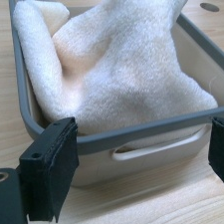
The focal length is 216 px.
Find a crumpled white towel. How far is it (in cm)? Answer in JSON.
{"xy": [120, 64], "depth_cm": 15.0}
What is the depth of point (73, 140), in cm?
9.5
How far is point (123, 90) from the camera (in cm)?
14.4
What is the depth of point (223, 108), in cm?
16.5
